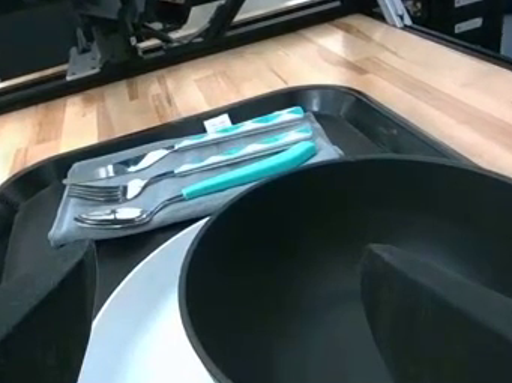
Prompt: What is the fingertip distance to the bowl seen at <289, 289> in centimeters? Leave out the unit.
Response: 14.6

